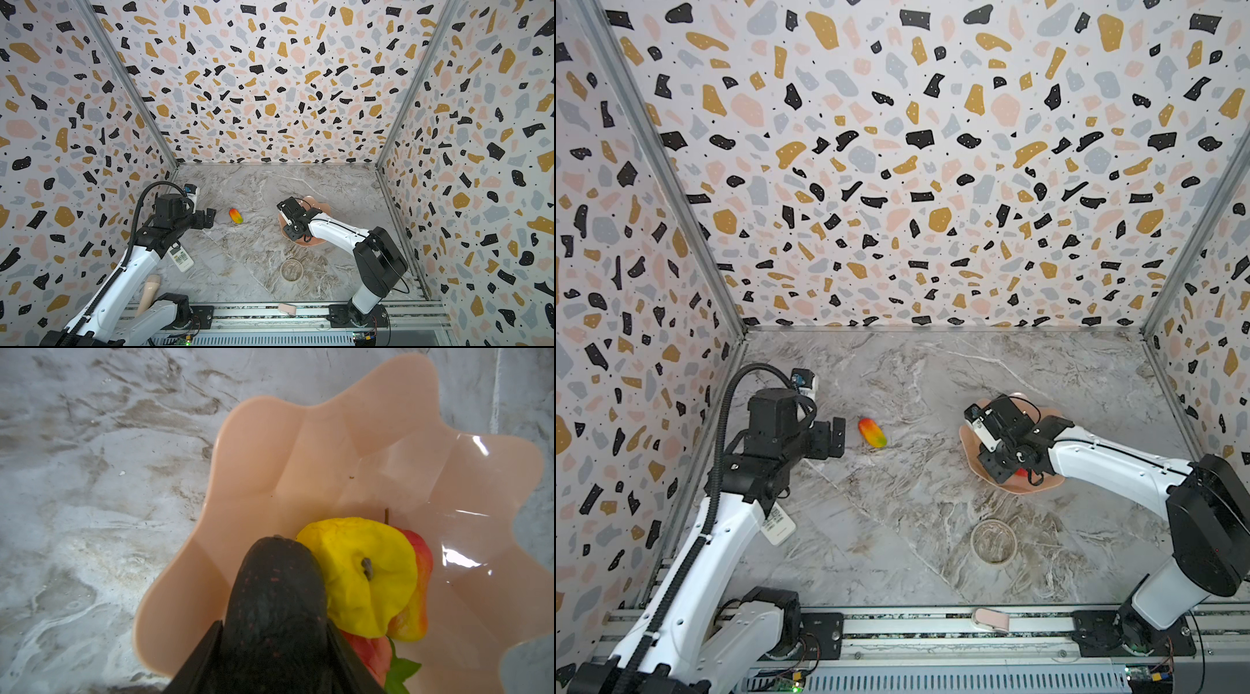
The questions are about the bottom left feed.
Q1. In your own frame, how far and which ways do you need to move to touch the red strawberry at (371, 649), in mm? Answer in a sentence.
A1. Seen from the gripper's frame, the fingertips reach the red strawberry at (371, 649) by moving 59 mm right, 28 mm down and 7 mm forward.

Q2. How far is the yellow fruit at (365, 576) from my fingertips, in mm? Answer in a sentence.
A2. The yellow fruit at (365, 576) sits 54 mm from the gripper's fingertips.

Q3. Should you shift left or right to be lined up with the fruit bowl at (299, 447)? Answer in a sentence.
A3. Relative to the end effector, the fruit bowl at (299, 447) falls on the right.

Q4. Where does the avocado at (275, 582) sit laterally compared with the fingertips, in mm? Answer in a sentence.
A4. The left/right displacement of the avocado at (275, 582) relative to the tool tip is 2 mm right.

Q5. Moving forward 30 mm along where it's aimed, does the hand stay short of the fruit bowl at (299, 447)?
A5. yes

